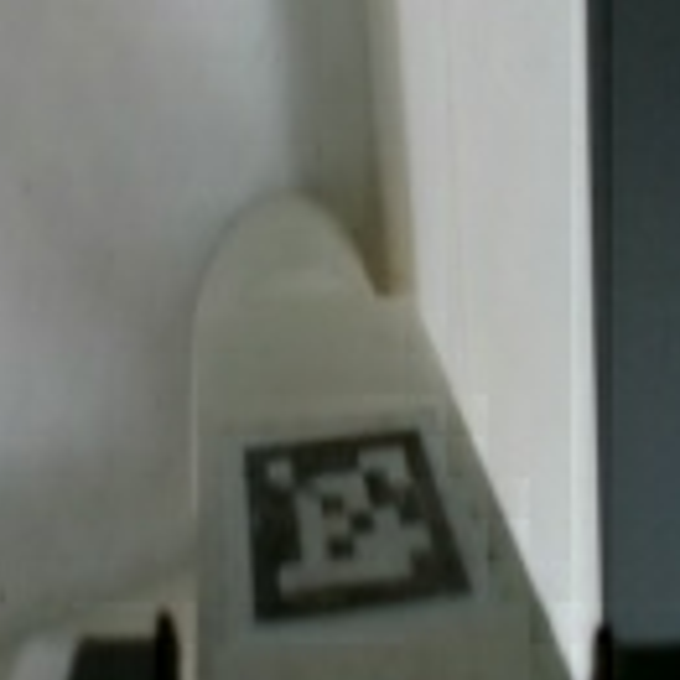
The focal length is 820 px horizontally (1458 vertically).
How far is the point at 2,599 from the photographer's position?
0.477 feet

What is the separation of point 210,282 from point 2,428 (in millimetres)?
38

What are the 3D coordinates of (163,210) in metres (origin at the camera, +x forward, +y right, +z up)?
(0.137, -0.030, 0.012)

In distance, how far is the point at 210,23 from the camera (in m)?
0.133

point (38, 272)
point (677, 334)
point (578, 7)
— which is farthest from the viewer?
point (677, 334)

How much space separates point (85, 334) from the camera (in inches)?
5.48

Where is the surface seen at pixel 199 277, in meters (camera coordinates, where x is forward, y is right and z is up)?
(0.141, -0.024, 0.006)

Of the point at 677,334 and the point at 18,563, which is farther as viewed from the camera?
the point at 677,334

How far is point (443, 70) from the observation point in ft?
0.373

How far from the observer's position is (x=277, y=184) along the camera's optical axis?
140mm

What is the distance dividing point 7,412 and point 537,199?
8.9 centimetres

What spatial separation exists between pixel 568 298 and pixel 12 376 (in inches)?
3.58

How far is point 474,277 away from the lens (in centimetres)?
12.1

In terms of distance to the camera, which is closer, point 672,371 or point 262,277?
point 262,277

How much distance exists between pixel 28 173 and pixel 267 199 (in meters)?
0.039

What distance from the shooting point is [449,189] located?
0.117 meters

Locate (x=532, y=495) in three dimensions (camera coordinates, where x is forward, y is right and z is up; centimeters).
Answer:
(13.0, 3.0, -1.4)

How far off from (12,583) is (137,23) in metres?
0.060

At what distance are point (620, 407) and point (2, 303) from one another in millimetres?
116

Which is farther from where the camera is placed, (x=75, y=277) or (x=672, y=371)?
(x=672, y=371)

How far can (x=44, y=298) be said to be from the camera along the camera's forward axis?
0.137 meters

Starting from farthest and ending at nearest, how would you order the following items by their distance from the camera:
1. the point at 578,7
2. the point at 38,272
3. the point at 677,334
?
1. the point at 677,334
2. the point at 38,272
3. the point at 578,7

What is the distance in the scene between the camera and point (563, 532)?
13.3cm
